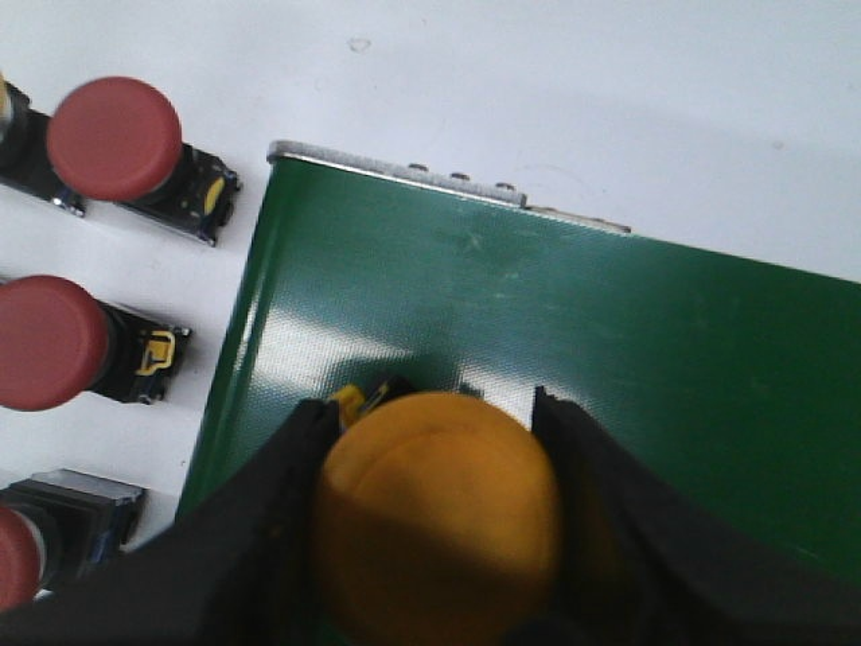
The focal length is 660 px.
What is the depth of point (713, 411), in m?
0.192
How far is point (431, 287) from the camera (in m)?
0.195
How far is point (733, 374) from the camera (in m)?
0.194
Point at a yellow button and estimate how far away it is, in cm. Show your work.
Pixel: (437, 520)
Endpoints: (312, 518), (561, 518)
Apparent size = 561 − 312 = 249 px
True size ≈ 3.8 cm
Depth = focal length × true size / apparent size = 660 × 3.8 / 249 = 10.1 cm
